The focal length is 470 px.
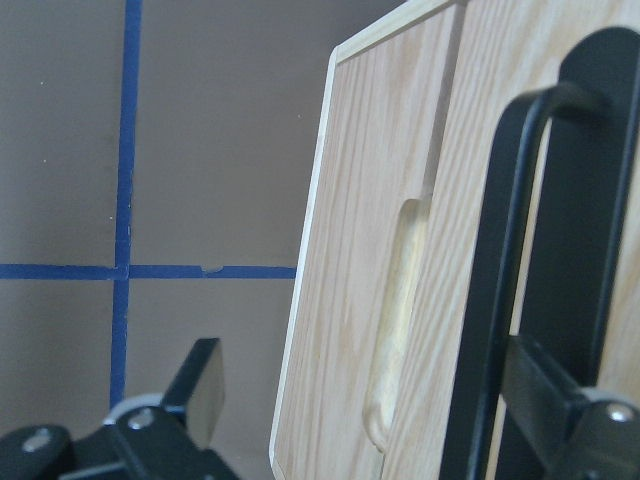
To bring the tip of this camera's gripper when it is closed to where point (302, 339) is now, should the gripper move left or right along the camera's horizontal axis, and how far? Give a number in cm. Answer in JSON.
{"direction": "left", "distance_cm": 3.0}

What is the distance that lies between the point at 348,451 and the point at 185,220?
191mm

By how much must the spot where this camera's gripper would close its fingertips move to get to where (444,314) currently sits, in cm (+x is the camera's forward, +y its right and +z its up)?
(3.8, 3.7, 0.7)

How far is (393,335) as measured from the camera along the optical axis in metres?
0.242

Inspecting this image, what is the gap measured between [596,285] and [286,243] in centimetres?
25.9

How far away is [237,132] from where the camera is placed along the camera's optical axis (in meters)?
0.342

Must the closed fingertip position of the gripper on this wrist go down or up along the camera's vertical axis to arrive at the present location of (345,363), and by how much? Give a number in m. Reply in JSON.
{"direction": "down", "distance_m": 0.035}

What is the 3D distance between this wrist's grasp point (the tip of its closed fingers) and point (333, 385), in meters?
0.138

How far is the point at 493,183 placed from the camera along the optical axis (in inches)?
5.34

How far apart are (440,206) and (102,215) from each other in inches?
9.11

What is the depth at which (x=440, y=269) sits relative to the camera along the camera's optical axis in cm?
20.2

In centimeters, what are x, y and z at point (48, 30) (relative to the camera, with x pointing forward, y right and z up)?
(29.1, -17.5, 13.0)

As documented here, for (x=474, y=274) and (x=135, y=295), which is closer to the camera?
(x=474, y=274)

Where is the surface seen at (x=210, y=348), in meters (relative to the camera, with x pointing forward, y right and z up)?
(0.134, -0.034, -0.032)

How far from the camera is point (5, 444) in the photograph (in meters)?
0.093

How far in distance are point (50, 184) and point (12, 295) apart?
7.7cm

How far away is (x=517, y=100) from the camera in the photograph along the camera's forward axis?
13.4 centimetres

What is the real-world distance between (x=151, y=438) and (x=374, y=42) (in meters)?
0.261

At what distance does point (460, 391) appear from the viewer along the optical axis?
143 mm

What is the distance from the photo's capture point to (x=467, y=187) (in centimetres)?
19.3

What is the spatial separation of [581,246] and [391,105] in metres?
0.145

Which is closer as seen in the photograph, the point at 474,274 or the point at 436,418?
the point at 474,274

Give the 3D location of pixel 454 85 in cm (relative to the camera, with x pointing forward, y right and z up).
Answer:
(20.7, 5.6, 6.8)

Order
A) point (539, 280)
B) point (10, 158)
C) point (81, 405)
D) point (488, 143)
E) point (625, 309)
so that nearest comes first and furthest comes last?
point (625, 309) → point (539, 280) → point (488, 143) → point (10, 158) → point (81, 405)

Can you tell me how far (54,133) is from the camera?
0.987 ft

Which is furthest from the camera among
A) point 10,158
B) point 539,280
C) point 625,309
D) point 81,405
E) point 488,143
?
point 81,405

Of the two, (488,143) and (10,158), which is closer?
(488,143)
